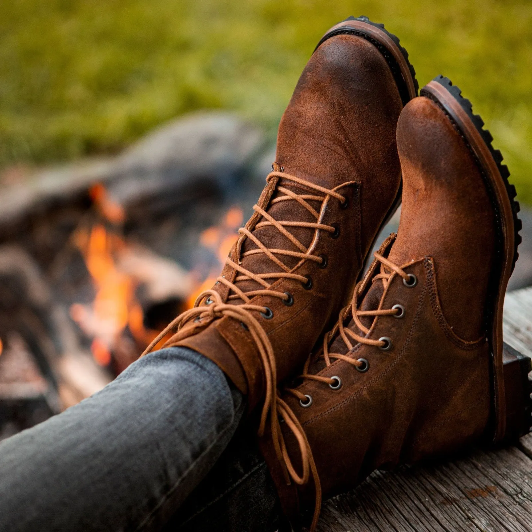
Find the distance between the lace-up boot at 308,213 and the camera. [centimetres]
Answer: Approximately 66.9 cm
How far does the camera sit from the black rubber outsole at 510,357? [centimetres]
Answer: Approximately 60.4 cm
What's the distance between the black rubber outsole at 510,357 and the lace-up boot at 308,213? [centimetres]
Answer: Approximately 19.2 cm
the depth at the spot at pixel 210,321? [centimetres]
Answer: Approximately 58.1 cm
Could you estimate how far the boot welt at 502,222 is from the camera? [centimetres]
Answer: Approximately 57.4 cm
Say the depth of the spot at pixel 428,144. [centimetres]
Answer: Approximately 58.6 cm
